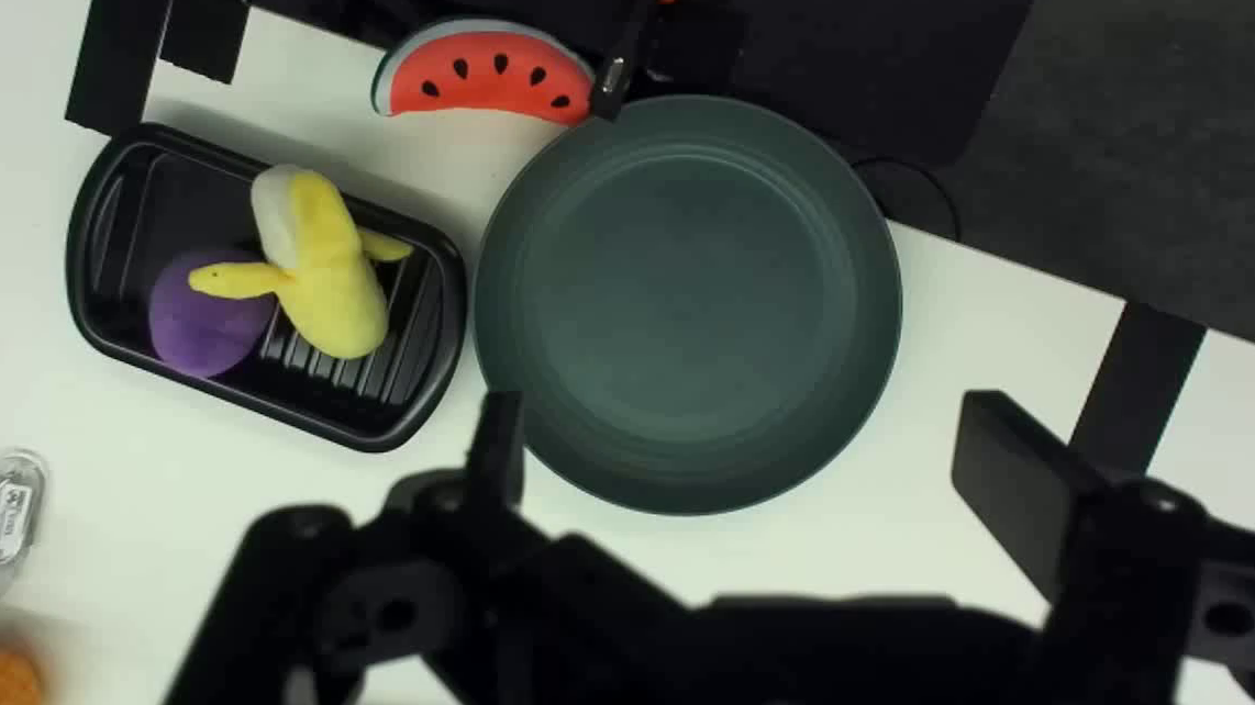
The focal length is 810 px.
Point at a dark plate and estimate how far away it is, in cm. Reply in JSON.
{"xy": [687, 301], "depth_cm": 50.1}
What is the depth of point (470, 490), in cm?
11.8
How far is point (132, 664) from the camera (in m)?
0.591
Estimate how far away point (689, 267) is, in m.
0.498
